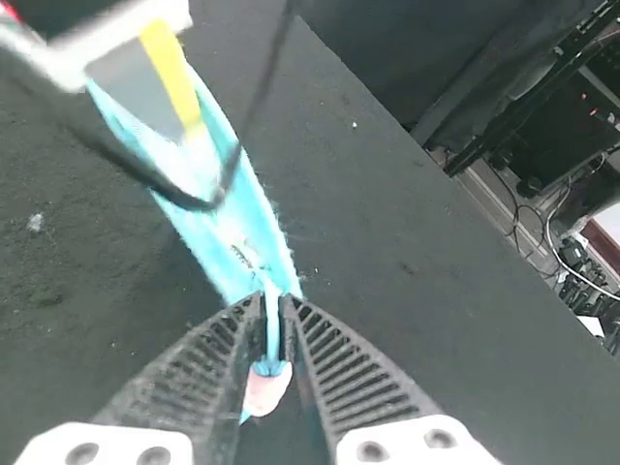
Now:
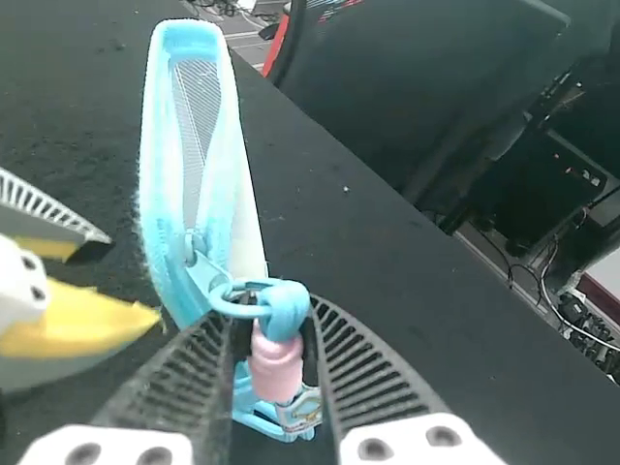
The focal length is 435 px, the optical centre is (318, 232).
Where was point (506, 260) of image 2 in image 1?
[515, 200]
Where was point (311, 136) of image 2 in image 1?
[325, 66]
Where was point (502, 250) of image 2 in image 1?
[512, 190]
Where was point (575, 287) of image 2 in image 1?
[580, 232]
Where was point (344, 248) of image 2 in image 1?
[347, 185]
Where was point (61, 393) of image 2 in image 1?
[83, 300]
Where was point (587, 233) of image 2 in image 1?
[602, 179]
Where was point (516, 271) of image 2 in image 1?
[523, 212]
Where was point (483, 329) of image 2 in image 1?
[471, 271]
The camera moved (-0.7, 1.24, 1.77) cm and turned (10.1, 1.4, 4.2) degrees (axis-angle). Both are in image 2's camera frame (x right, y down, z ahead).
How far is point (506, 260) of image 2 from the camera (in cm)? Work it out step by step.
In image 1: (515, 200)
Lens distortion: small
With the camera's turn undone = (515, 200) rotated by (-10.1, -1.4, -4.2) degrees = (502, 263)
Disparity in x = 502 − 506 = -4 px, too small to triangulate
Estimated depth ≈ 159.5 cm
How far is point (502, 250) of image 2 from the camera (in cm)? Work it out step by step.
In image 1: (512, 190)
Lens distortion: small
With the camera's turn undone = (512, 190) rotated by (-10.1, -1.4, -4.2) degrees = (498, 253)
Disparity in x = 498 − 502 = -4 px, too small to triangulate
Estimated depth ≈ 161.9 cm
